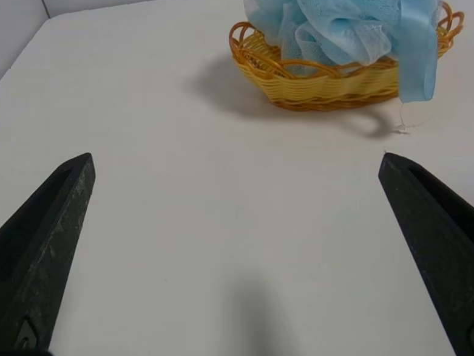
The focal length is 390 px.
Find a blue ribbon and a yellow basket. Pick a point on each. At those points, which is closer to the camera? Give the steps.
Blue ribbon: at (416, 34), depth ≈ 24.4 cm
Yellow basket: at (349, 86), depth ≈ 28.9 cm
Compare the depths: 24.4 < 28.9
Closer: blue ribbon
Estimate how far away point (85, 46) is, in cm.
49.7
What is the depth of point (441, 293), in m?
0.092
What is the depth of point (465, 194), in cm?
24.4
